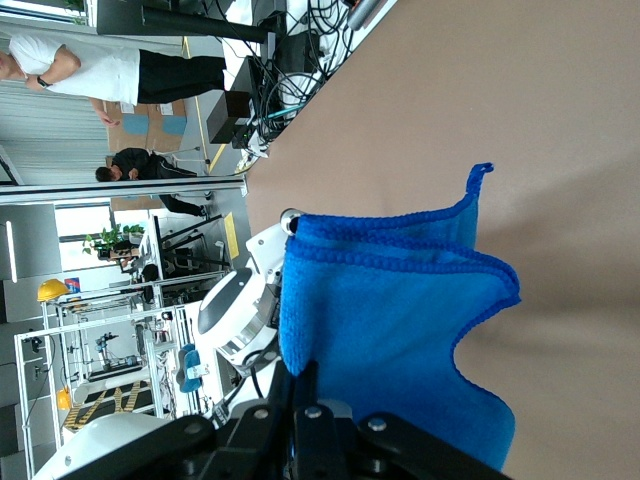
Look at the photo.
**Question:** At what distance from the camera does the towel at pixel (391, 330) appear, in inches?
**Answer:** 6.1 inches

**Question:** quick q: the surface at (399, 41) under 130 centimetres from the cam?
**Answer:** Yes

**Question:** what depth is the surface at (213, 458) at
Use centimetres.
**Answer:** 9.1 centimetres

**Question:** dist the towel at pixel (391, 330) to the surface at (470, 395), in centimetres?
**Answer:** 4.9 centimetres

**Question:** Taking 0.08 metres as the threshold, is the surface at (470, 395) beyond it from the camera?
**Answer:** Yes

